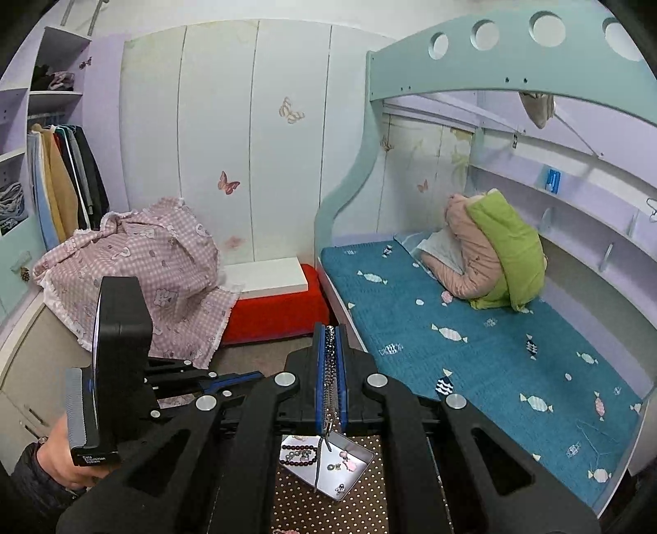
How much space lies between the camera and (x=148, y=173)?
1.054 m

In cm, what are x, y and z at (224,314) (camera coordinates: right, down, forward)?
(-51.7, 23.1, 117.7)

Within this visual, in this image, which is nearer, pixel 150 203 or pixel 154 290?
pixel 154 290

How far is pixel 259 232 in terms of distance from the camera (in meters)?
1.436

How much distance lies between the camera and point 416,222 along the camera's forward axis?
1681mm

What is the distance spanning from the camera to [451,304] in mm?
1135

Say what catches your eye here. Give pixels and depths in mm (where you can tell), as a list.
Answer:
- metal tray (361, 468): 310 mm
- dark bead bracelet (298, 454)
- silver chain necklace (329, 382)

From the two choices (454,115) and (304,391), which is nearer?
(304,391)

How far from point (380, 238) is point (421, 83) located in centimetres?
107.0

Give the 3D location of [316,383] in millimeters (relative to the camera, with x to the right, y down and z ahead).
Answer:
(-4, 37, 76)

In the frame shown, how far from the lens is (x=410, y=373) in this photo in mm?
801

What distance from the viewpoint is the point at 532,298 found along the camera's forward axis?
97.9 centimetres

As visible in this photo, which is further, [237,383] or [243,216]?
[243,216]

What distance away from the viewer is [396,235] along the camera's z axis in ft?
5.525

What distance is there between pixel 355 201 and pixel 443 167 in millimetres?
697

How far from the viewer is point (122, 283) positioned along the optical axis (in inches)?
4.24

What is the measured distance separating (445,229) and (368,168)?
1.865 feet

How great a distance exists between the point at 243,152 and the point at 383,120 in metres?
0.816
